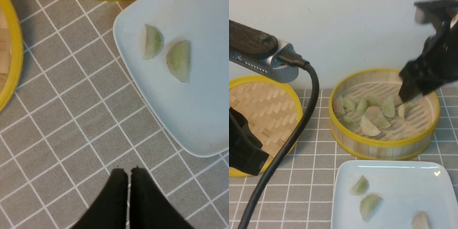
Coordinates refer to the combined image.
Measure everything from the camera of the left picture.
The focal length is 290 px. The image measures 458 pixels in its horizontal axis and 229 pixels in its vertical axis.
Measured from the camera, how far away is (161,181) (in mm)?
389

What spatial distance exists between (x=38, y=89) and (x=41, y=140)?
0.230 feet

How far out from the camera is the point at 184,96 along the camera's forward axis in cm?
39.7

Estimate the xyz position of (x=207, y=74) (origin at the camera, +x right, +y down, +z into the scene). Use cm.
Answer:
(13.1, -5.6, 40.0)

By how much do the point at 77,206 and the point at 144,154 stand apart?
4.46 inches

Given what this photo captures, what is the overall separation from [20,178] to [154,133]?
0.191 m

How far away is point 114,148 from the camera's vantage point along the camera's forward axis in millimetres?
393

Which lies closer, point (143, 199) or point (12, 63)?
point (143, 199)

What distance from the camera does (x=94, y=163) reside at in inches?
15.40

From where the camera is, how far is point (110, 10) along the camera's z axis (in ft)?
1.360

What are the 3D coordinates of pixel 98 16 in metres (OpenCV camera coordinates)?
(-0.022, -0.140, 0.413)

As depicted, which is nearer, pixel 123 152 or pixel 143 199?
pixel 143 199

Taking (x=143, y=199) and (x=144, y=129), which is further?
(x=144, y=129)

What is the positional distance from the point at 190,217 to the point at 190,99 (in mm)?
161

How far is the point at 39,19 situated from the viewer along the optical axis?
41.3cm

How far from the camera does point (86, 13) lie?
414 millimetres

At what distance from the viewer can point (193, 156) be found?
393 millimetres
